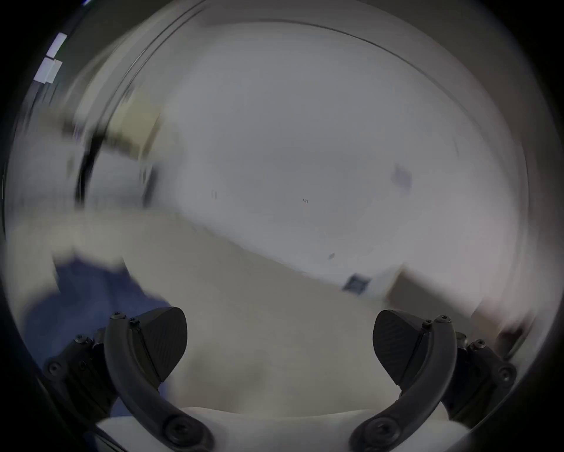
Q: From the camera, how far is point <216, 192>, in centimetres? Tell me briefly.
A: In this image, the depth of point <216, 192> is roughly 116.9 centimetres.
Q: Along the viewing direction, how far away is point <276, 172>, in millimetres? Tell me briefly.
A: Looking through the camera, point <276, 172> is about 1141 millimetres away.
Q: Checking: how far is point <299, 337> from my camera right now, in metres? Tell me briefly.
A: The depth of point <299, 337> is 0.444 metres.
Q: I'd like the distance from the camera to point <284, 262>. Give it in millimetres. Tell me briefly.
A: From where the picture was taken, point <284, 262> is about 1185 millimetres away.
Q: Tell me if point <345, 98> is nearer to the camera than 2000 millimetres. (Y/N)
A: Y
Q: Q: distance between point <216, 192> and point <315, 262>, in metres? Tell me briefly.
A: The 3D distance between point <216, 192> and point <315, 262> comes to 0.892 metres.
